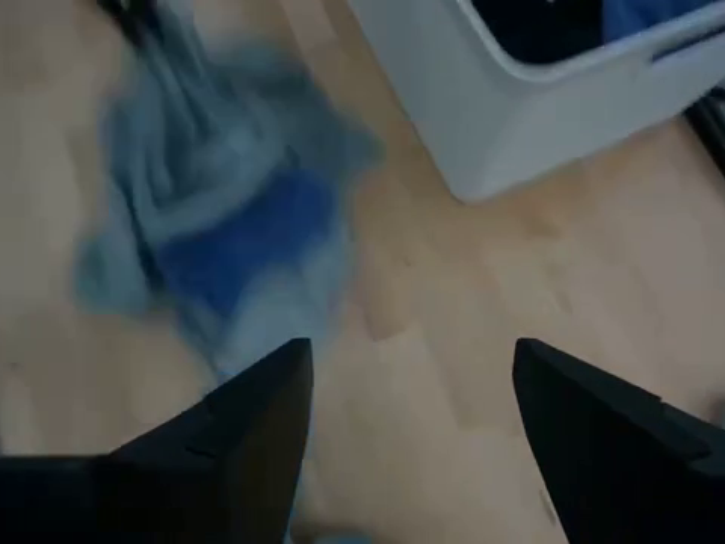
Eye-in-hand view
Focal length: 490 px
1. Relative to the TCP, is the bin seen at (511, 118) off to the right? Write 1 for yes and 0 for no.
1
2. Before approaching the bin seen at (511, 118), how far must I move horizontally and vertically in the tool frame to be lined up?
right by 83 millimeters, up by 39 millimeters
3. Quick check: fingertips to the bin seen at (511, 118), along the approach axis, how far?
~232 millimeters
